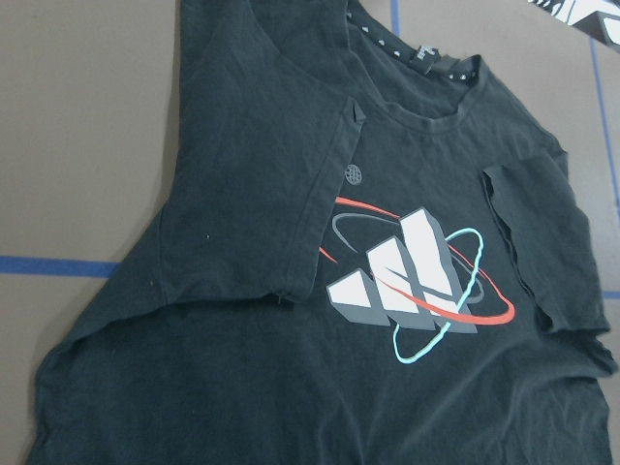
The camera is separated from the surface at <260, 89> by 36.3 cm.
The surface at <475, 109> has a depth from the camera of 50.1 cm.
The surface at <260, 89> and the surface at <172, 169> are 10.2 cm apart.
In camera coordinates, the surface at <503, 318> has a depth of 44.9 cm.
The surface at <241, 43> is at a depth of 35.7 cm.
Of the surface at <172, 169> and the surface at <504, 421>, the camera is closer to the surface at <172, 169>.
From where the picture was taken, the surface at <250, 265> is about 31.7 cm away.
